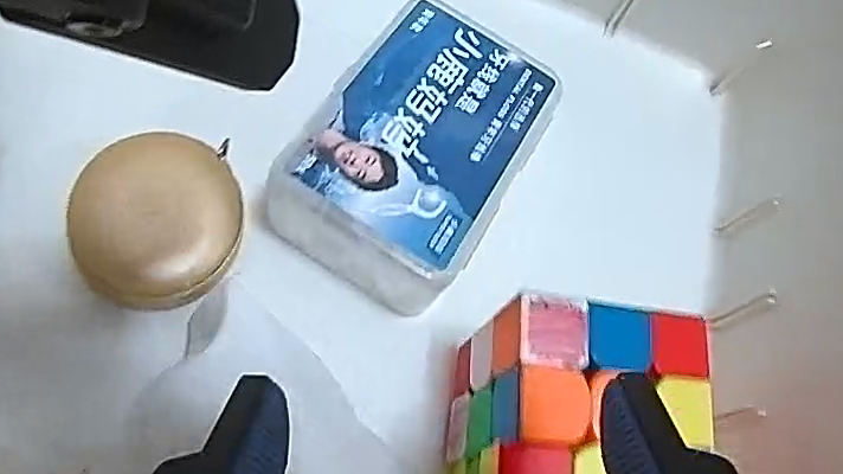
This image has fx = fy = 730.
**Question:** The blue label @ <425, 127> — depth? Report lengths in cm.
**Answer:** About 20.3 cm.

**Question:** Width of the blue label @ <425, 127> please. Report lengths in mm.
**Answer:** Looks like 52 mm.

